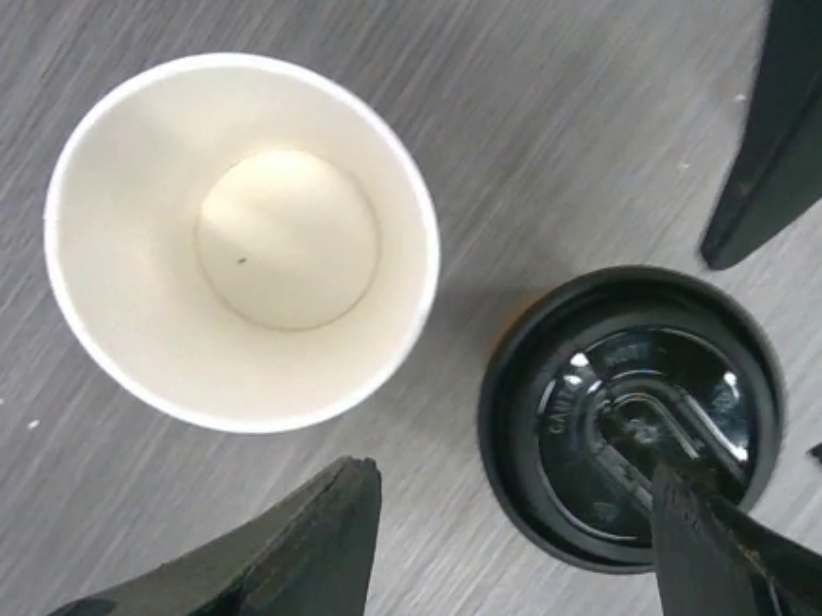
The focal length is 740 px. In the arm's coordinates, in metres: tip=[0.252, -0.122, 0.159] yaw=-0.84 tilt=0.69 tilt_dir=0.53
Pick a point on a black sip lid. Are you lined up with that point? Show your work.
Black sip lid: at (633, 371)
Spot straight below the gripper: (471, 412)
Error right in the image: about 0.041 m
Error up in the image: about 0.013 m
Image right, in the arm's axes = (cos(yaw), sin(yaw)) = (cos(-0.84), sin(-0.84)) = (0.667, -0.745)
Image up, in the arm's axes = (-sin(yaw), cos(yaw)) = (0.745, 0.667)
Move = error right * image right + error up * image up = 0.041 * (0.667, -0.745) + 0.013 * (0.745, 0.667) = (0.037, -0.022) m
Target = tip + move = (0.252, -0.122) + (0.037, -0.022) = (0.289, -0.144) m
Length of the move = sqrt(0.037^2 + (-0.022)^2) = 0.043 m
Lined up (within 0.02 m)? 0.043 >= 0.02, so no
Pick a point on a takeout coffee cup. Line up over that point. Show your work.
Takeout coffee cup: at (242, 225)
Spot straight below the gripper: (471, 412)
Error right in the image: about -0.069 m
Error up in the image: about 0.051 m
Image right, in the arm's axes = (cos(yaw), sin(yaw)) = (cos(-0.84), sin(-0.84)) = (0.667, -0.745)
Image up, in the arm's axes = (-sin(yaw), cos(yaw)) = (0.745, 0.667)
Move = error right * image right + error up * image up = -0.069 * (0.667, -0.745) + 0.051 * (0.745, 0.667) = (-0.008, 0.085) m
Target = tip + move = (0.252, -0.122) + (-0.008, 0.085) = (0.244, -0.037) m
Length of the move = sqrt((-0.008)^2 + 0.085^2) = 0.085 m
Already lined up (within 0.02 m)? 0.085 >= 0.02, so no
